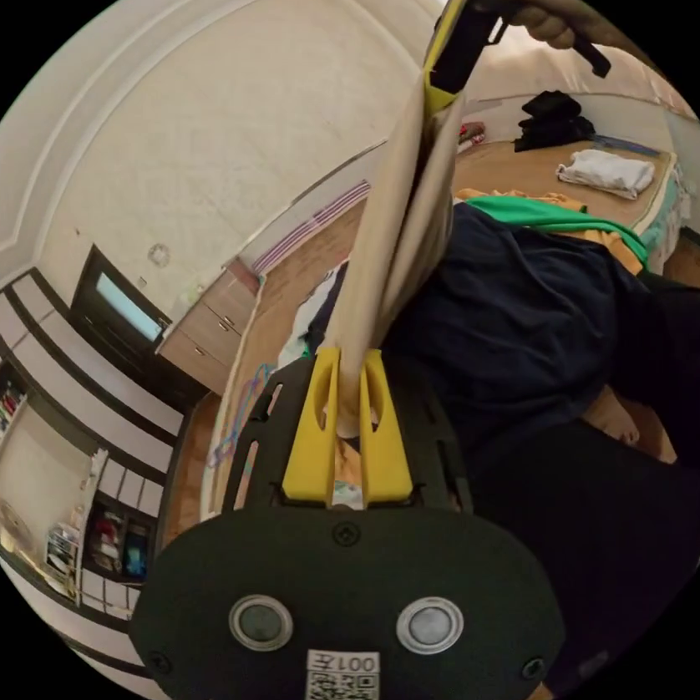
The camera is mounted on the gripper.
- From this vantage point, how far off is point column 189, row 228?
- 153.2cm
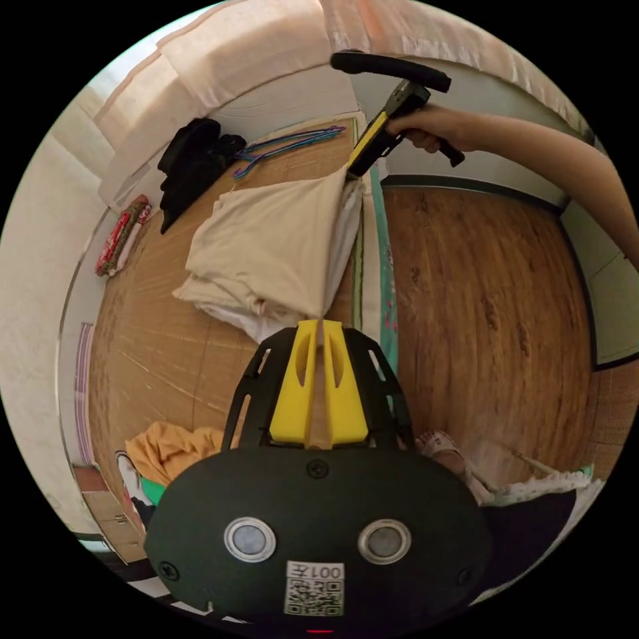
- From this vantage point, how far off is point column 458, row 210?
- 77.2cm
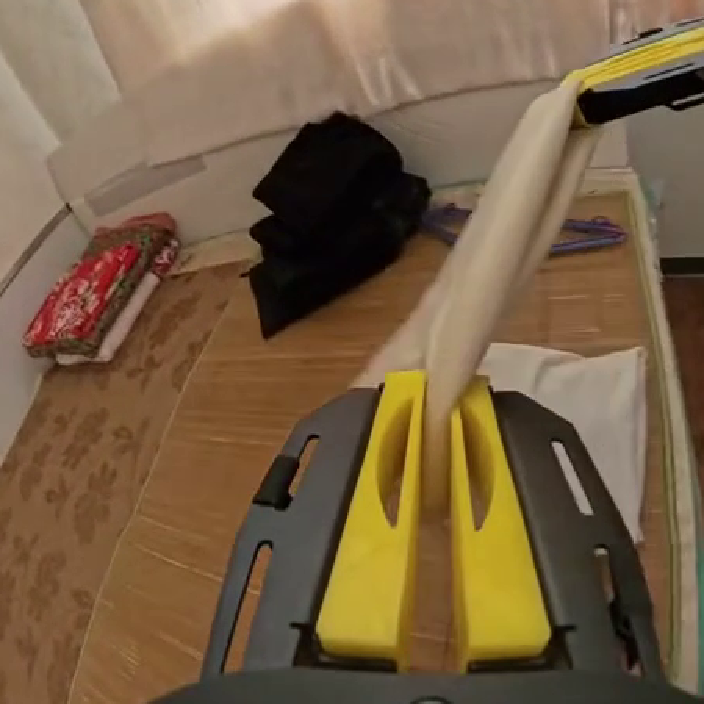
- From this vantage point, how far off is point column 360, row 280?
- 92.3cm
